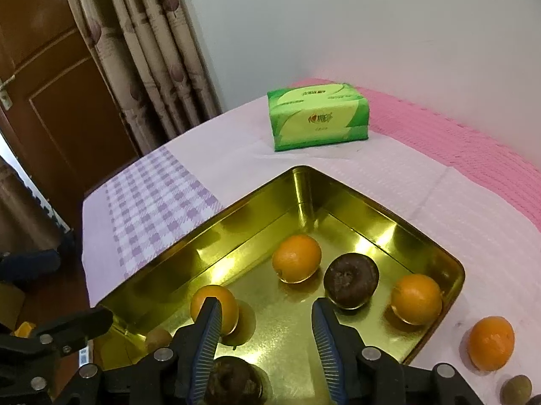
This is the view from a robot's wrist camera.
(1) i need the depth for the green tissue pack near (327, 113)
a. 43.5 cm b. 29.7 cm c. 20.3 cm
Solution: b.
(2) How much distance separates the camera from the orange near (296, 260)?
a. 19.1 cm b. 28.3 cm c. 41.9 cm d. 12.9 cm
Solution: a.
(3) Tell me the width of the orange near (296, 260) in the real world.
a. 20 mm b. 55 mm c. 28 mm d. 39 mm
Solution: d.
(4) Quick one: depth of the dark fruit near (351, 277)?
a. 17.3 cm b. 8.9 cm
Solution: a.
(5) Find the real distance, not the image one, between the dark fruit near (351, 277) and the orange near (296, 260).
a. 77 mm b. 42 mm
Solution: b.
